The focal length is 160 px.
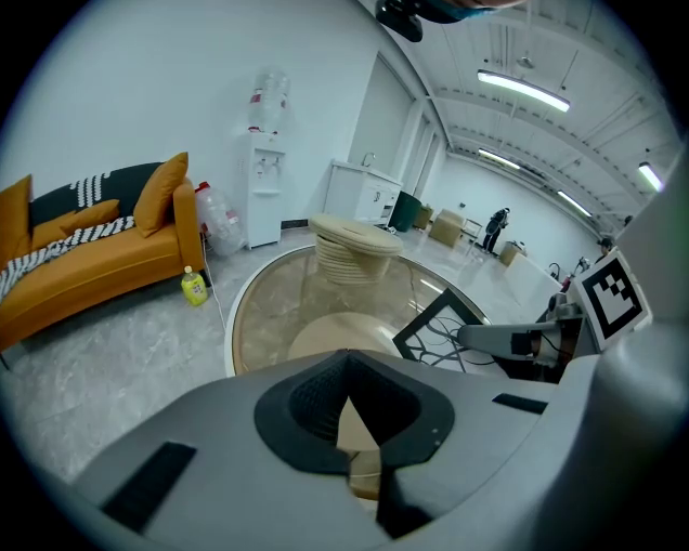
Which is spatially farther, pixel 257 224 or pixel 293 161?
pixel 293 161

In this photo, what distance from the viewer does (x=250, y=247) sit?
3.928 feet

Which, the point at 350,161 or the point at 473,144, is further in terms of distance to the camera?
the point at 473,144

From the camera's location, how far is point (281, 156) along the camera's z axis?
3.259ft

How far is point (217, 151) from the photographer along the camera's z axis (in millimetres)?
833

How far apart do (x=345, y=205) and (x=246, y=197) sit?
106.8 cm

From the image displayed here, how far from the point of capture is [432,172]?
13.127ft

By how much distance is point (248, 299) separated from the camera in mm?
259

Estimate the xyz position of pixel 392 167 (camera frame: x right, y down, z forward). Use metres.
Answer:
(0.968, -2.183, 2.855)

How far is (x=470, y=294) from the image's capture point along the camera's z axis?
1546mm

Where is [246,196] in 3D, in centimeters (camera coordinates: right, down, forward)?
(-69.3, -55.4, 98.6)

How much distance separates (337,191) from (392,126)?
1.88m

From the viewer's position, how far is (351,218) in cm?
176.0

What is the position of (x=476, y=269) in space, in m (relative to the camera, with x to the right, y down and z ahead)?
(2.307, -0.103, 2.412)

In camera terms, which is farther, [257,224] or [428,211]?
[428,211]

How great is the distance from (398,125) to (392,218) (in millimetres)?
1771

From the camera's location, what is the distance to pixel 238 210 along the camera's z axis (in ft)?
3.55

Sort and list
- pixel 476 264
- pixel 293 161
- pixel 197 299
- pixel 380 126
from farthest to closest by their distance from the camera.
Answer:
pixel 476 264, pixel 380 126, pixel 293 161, pixel 197 299

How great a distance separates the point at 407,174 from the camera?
3.57 meters

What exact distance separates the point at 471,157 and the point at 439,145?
57.05 inches

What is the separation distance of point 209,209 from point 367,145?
7.447 feet

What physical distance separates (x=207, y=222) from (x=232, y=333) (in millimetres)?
1094

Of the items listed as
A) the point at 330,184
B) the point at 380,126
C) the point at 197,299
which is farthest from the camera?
the point at 380,126
